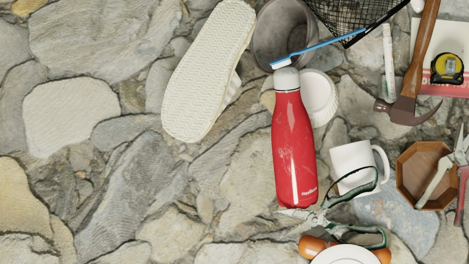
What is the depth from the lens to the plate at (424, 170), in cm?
90.4
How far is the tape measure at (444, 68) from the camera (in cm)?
92.3
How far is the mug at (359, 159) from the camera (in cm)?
88.1
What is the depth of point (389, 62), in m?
0.929
